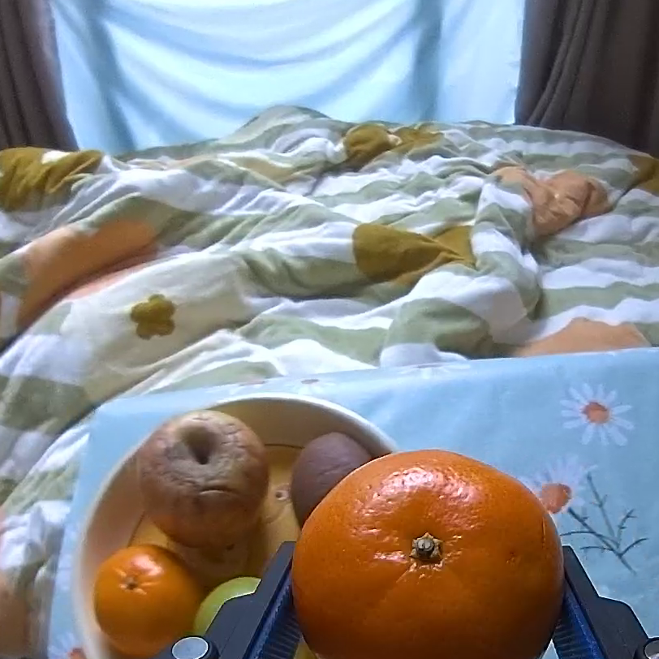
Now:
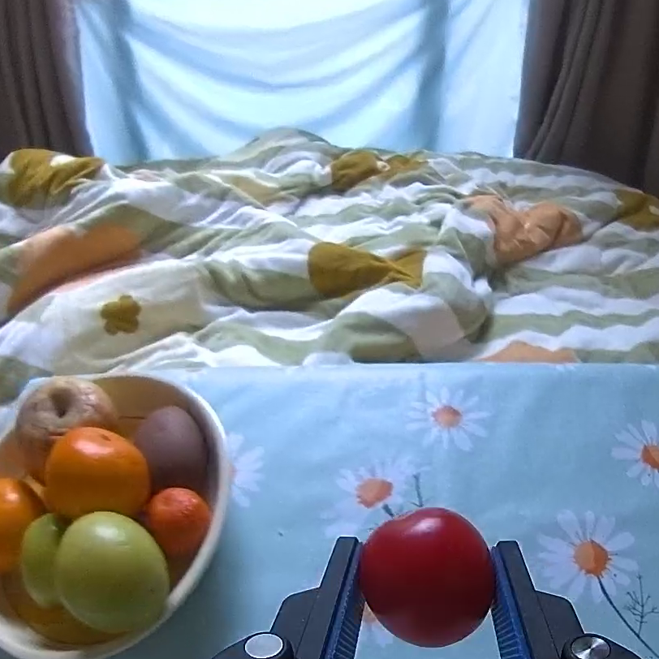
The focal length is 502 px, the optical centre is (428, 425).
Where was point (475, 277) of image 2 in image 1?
[522, 252]
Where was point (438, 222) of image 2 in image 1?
[472, 197]
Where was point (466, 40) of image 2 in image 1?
[462, 7]
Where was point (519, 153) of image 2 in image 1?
[522, 119]
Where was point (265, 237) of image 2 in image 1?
[296, 221]
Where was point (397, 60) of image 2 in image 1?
[392, 30]
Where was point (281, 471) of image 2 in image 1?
hidden
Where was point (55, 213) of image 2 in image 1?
[55, 213]
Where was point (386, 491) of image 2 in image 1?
[565, 494]
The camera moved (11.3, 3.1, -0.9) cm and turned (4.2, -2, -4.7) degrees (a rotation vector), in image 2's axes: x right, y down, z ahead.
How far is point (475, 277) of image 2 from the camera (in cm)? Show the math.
In image 1: (522, 252)
Lens distortion: too large to triangulate
Depth by eye ≈ 74.3 cm
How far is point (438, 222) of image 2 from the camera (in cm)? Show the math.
In image 1: (472, 197)
Lens distortion: too large to triangulate
Depth by eye ≈ 85.4 cm
